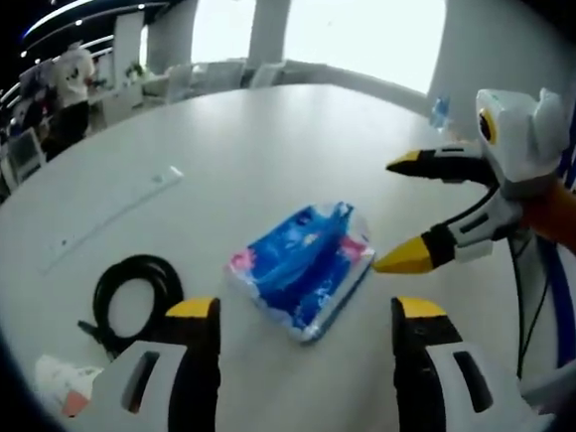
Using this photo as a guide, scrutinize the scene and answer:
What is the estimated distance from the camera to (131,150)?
0.377 m

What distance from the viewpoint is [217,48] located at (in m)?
2.546

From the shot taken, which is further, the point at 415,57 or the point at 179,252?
the point at 415,57

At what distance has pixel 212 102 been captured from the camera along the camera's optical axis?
0.695 m

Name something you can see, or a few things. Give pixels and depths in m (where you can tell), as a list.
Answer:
- thin white strip (117, 216)
- table (256, 147): 0.404 m
- crumpled white scrap (62, 380)
- tissue pack (301, 266): 0.167 m

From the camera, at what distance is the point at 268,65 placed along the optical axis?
3.133 ft

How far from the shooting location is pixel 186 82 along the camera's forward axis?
72.66 inches

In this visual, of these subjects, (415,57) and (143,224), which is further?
(415,57)

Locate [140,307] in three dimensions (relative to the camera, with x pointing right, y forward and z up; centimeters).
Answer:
(-14.2, 15.1, -8.7)

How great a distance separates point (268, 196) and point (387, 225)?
17.1 cm

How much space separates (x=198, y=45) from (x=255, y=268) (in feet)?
14.761

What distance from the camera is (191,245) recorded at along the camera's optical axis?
215mm

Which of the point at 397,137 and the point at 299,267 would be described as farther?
the point at 397,137

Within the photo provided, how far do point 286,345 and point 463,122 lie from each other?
6.961ft

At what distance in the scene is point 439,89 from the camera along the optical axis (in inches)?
49.70

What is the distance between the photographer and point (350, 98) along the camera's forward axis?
3.519 ft

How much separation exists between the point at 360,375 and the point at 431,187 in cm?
39.7

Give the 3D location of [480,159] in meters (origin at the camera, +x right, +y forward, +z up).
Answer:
(0.181, 0.131, 0.053)
